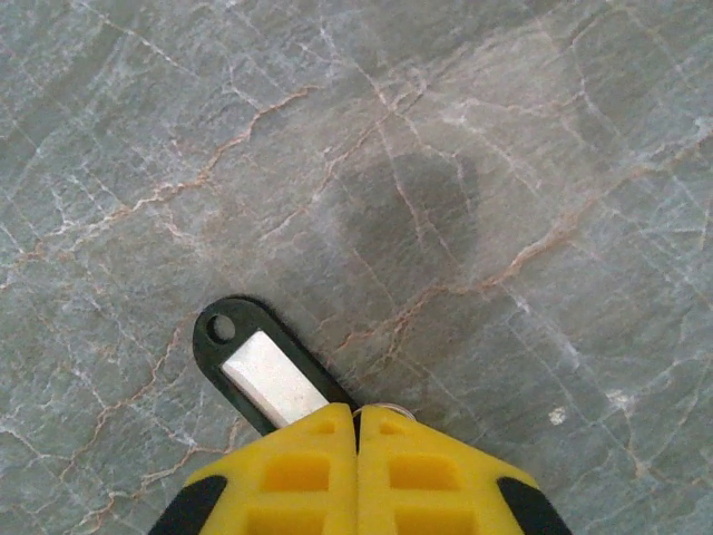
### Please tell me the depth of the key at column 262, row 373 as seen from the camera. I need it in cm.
around 9.6 centimetres

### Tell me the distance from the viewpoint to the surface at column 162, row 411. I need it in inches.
around 4.0 inches

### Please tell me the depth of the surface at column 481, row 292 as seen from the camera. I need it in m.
around 0.092 metres

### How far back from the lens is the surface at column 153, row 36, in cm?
around 9.2 centimetres

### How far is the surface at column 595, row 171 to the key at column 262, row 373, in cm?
around 8.1 centimetres

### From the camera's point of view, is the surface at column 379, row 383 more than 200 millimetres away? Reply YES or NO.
NO

